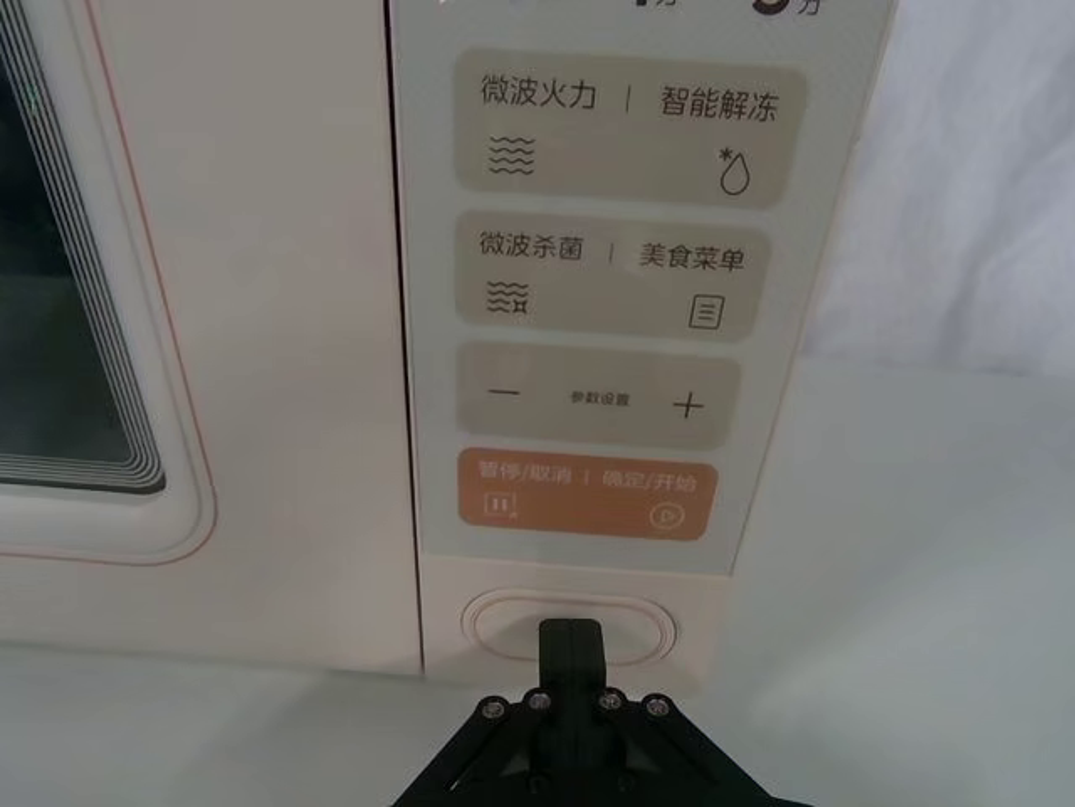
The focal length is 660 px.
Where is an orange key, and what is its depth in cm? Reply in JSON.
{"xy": [573, 493], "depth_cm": 15.3}
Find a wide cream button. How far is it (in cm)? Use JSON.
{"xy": [504, 622], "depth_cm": 17.8}
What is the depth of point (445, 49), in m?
0.107
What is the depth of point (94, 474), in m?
0.167
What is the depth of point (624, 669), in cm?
18.6
